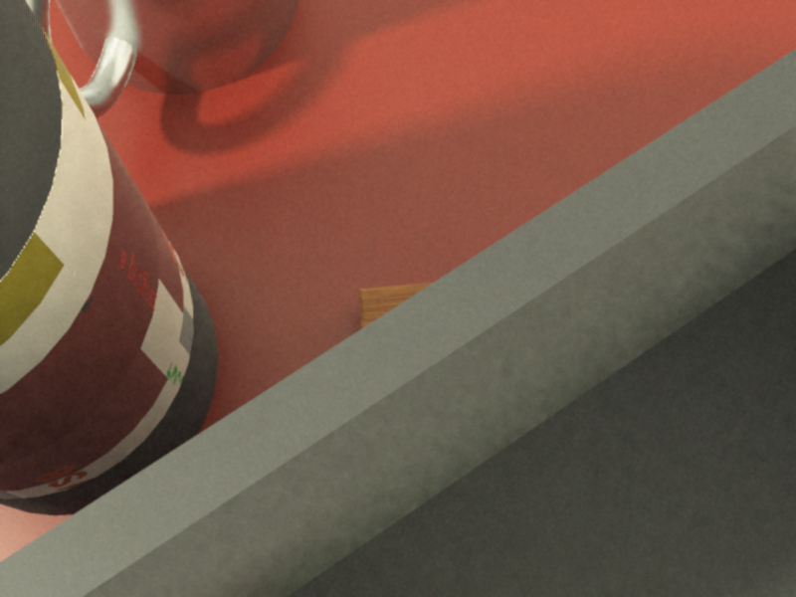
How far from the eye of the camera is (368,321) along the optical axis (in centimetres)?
31.2

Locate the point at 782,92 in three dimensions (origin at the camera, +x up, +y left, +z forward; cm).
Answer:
(3.1, -5.8, 16.2)

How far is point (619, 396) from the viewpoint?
0.318 metres

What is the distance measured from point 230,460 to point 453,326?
0.036 m

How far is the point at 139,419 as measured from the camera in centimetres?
26.5

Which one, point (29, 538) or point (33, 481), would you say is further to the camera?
point (29, 538)

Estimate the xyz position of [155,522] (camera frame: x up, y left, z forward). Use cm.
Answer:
(-3.0, 3.2, 14.4)

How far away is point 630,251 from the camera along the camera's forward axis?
16.7 centimetres

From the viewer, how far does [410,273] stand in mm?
334

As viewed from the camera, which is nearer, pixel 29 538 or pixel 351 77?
pixel 29 538

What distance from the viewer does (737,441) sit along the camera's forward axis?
314mm

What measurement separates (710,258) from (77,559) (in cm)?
14.7

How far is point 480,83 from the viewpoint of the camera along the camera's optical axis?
0.353 metres

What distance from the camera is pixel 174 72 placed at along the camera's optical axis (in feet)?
1.111

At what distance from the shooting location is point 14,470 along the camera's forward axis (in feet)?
0.790

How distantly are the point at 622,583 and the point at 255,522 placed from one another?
0.533 ft

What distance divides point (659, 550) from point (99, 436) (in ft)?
0.518

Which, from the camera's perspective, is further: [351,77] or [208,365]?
[351,77]

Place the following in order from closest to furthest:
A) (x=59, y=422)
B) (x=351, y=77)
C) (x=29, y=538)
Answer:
(x=59, y=422), (x=29, y=538), (x=351, y=77)

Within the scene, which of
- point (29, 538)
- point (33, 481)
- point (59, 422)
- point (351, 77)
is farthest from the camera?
point (351, 77)

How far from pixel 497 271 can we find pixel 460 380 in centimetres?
2.6

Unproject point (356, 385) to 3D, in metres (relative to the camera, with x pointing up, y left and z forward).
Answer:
(-0.012, 0.006, 0.149)

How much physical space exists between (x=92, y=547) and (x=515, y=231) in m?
0.073
